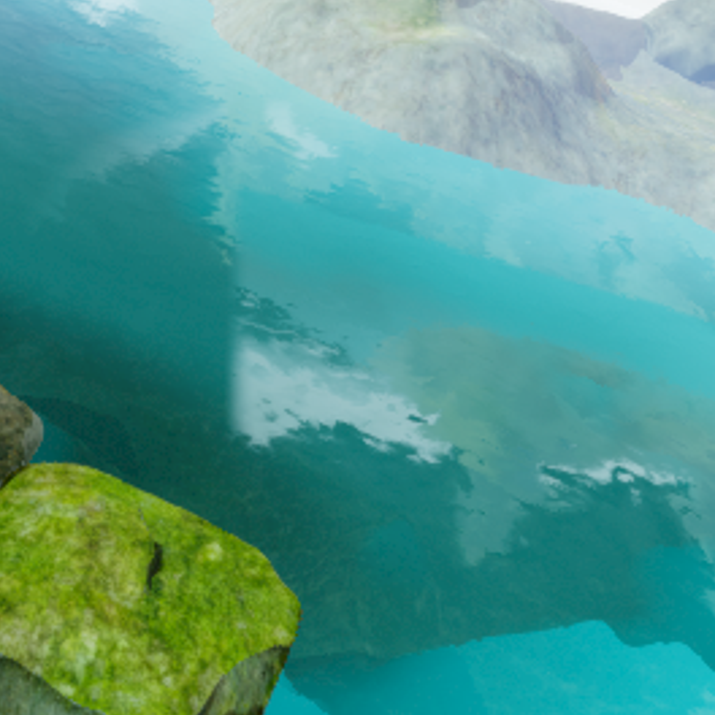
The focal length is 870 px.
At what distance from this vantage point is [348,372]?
1278 inches

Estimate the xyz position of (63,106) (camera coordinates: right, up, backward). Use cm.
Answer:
(-1460, 1241, -4031)

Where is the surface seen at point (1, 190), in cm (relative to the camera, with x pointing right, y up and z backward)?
(-1549, 724, -3573)

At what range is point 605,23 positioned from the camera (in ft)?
231

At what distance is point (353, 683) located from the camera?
60.0 feet

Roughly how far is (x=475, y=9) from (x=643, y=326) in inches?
824

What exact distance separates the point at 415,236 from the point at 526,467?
10570mm

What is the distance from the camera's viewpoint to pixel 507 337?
3525cm

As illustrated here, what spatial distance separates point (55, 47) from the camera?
45.8m

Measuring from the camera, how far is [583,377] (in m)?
33.5

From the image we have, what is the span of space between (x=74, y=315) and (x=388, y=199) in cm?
1400

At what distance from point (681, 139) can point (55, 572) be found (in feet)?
154

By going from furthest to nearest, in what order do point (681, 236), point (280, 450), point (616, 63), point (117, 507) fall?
point (616, 63)
point (681, 236)
point (280, 450)
point (117, 507)

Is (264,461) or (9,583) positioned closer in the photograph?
(9,583)

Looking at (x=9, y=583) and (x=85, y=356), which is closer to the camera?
(x=9, y=583)

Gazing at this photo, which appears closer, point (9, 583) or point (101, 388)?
point (9, 583)

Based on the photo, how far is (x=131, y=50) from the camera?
50.2 m

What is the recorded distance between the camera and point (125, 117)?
40205 millimetres

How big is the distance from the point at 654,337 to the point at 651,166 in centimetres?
1312

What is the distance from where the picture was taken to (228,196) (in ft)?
114

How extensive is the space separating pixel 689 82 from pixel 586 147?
27.5 meters

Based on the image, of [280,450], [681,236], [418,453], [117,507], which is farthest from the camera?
[681,236]

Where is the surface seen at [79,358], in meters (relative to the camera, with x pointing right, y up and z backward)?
(-8.98, 0.09, -27.73)
